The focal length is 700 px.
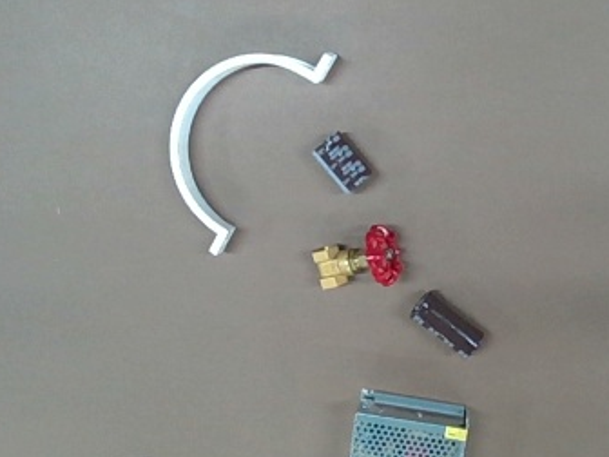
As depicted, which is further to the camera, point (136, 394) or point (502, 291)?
point (136, 394)

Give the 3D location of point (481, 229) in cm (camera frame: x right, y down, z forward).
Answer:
(15.4, 0.1, 59.8)

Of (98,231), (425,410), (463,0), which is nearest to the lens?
(463,0)

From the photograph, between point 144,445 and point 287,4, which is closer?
point 287,4

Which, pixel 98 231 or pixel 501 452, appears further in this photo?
pixel 98 231

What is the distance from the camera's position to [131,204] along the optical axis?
0.660 metres

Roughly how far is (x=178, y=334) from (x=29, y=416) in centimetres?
17.6

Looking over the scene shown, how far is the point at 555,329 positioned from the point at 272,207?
27.3 centimetres

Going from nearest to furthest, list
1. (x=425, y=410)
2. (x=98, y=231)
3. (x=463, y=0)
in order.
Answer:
1. (x=463, y=0)
2. (x=425, y=410)
3. (x=98, y=231)

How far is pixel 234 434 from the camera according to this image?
2.224ft

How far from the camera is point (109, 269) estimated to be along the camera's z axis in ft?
2.216

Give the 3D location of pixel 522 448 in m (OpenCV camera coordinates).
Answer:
(0.200, 0.203, 0.622)

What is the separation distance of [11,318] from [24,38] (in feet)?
0.844

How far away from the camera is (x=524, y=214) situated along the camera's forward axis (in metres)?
0.588

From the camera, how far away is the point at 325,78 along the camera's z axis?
1.985 ft

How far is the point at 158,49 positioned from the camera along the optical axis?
0.632 m

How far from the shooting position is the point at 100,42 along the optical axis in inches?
25.24

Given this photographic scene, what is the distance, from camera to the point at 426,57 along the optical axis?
0.584 metres

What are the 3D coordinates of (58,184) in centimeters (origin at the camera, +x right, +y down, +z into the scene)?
(-21.9, -4.0, 67.2)

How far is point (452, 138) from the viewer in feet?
1.938

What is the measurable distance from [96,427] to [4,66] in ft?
1.126

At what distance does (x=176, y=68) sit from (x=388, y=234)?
0.769 ft

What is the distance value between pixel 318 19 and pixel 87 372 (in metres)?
0.393
